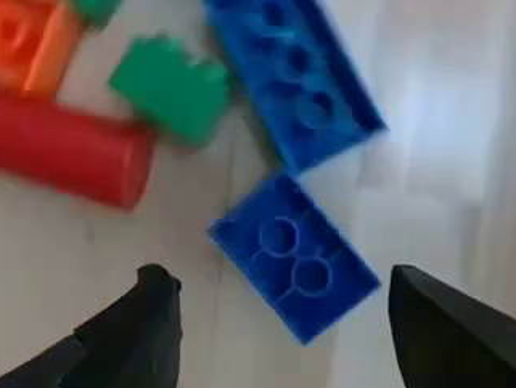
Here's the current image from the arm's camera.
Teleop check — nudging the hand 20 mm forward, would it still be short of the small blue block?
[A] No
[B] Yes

[B]

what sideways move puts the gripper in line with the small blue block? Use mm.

7 mm to the right

